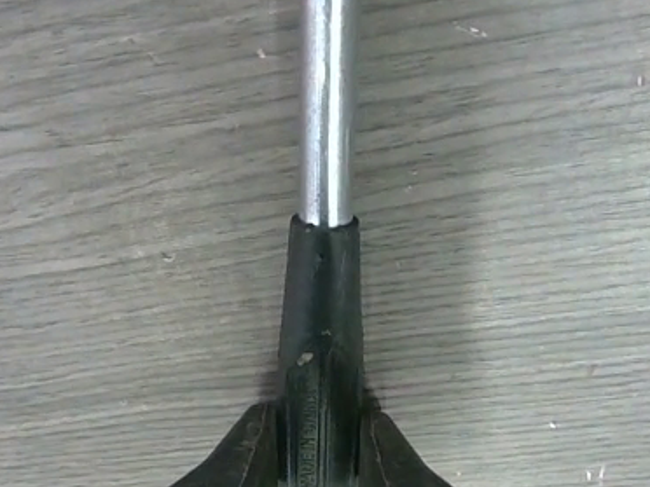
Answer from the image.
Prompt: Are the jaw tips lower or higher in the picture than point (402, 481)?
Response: Higher.

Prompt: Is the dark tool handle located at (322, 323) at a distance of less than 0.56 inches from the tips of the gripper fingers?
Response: No.

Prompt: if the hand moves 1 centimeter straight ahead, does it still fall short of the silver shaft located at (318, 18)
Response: Yes.

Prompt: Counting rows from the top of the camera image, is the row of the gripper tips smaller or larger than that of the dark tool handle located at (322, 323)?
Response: Larger.

